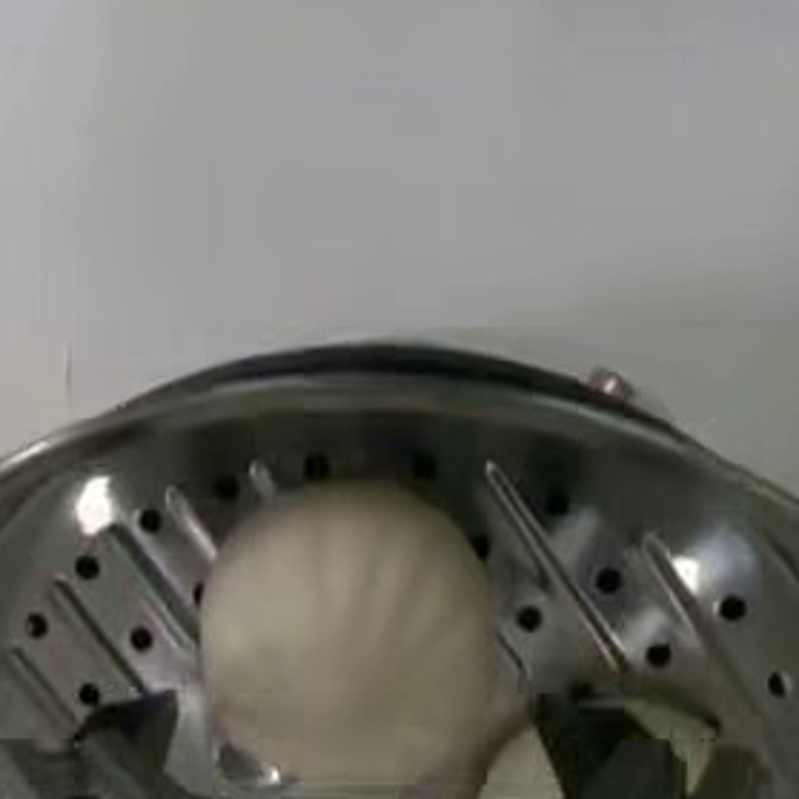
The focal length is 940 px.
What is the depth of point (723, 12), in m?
0.348
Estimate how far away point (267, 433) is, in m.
0.244
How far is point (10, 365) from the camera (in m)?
0.398
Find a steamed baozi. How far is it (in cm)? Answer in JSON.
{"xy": [347, 642], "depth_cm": 23.8}
